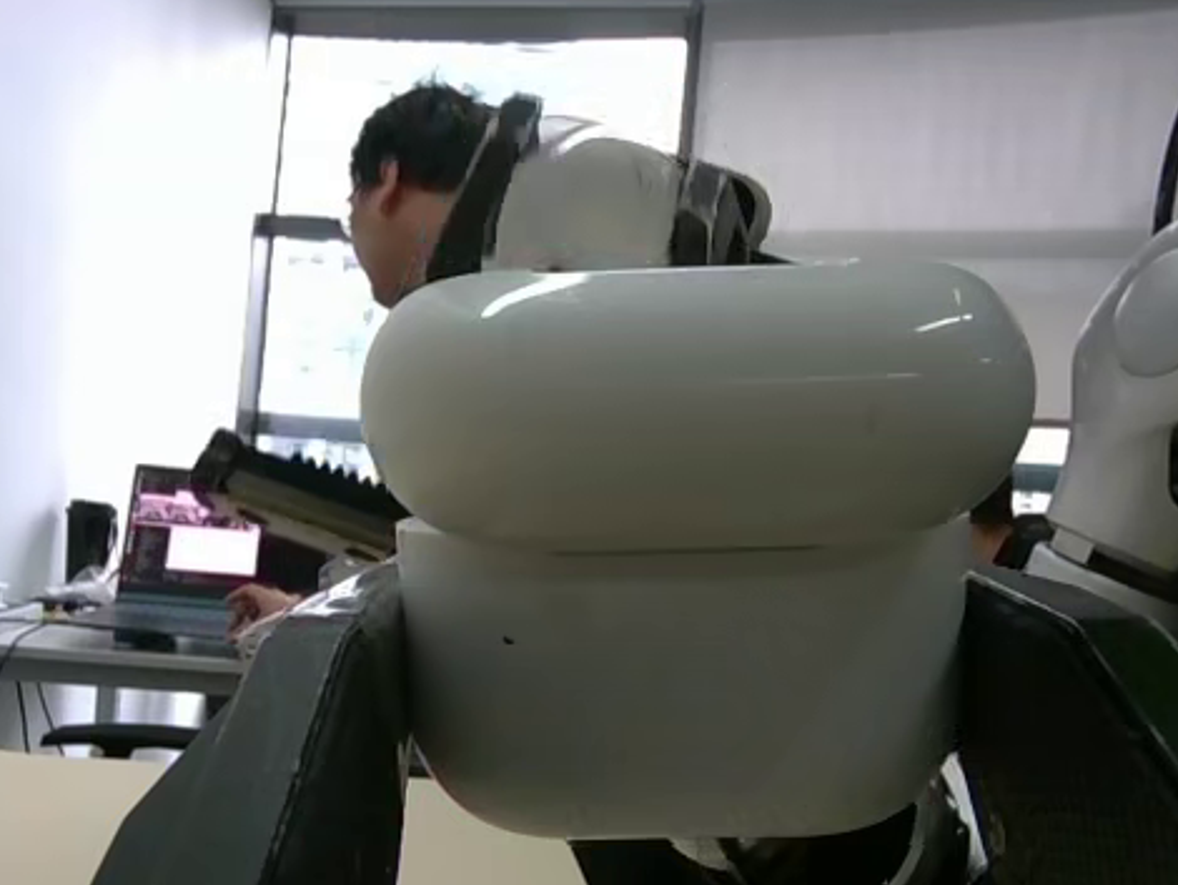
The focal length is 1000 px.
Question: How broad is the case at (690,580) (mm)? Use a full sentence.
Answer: Measured across, the case at (690,580) comes to 52 millimetres.

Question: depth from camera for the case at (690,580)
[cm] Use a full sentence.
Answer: The distance from the camera to the case at (690,580) is 8.6 centimetres.

